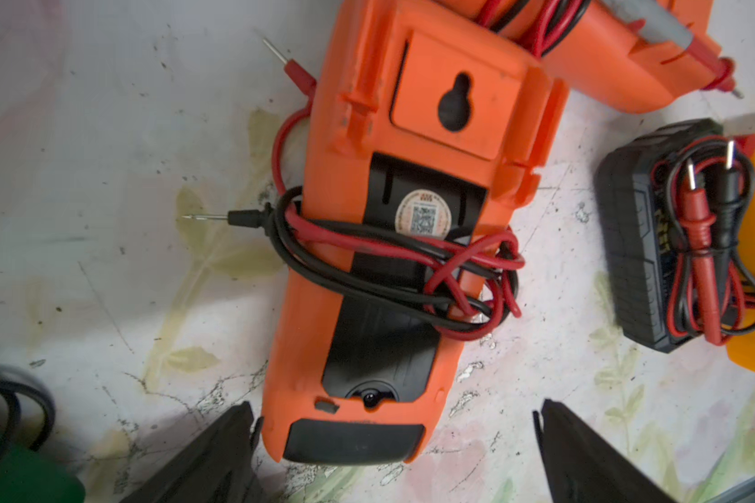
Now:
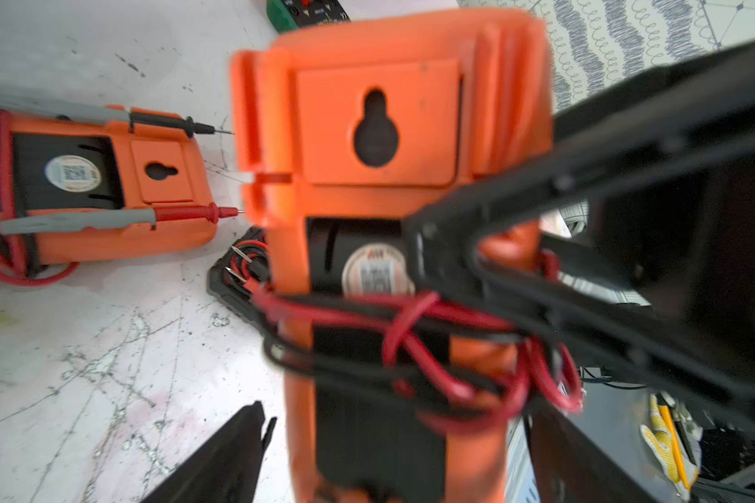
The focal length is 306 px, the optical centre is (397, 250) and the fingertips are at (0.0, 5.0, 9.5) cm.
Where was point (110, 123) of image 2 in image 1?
out of view
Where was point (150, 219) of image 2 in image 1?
[683, 46]
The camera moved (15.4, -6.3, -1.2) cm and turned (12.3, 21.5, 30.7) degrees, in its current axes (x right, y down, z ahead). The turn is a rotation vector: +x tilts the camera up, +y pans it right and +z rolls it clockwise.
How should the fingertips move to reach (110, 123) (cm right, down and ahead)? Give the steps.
In image 1: out of view, so can't triangulate
Depth by eye ≈ 17.7 cm
Right of the camera ≈ -16.7 cm
Down from the camera ≈ -6.9 cm
From the fingertips = (right, down, depth) - fingertips = (-16.7, -6.9, 17.7) - (0.0, 5.0, 9.5) = (-16.7, -11.9, 8.2) cm
If I closed now, would that point be between the fingertips? no
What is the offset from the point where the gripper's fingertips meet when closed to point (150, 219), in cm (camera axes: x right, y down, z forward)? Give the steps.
In image 1: (683, 46)
Lens distortion: small
Without the rotation = (683, 46) rotated by (-12.3, -21.5, -30.7) degrees = (419, 94)
Shift in x = 419 - 150 = 269 px
Pixels from centre = 419 - 397 = 22 px
Depth = (focal length × move right - pixels from centre × move ahead) / shift = (306 × 15.4 - 22 × (-1.2)) / 269 = (4712.4 - (-26.4)) / 269 = 4738.8 / 269 = 17.6 cm
Right of the camera ≈ -14.2 cm
Down from the camera ≈ -1.6 cm
From the fingertips = (right, down, depth) - fingertips = (-14.2, -1.6, 17.6) - (0.0, 5.0, 9.5) = (-14.2, -6.6, 8.1) cm
If I closed now, would that point be between the fingertips? no
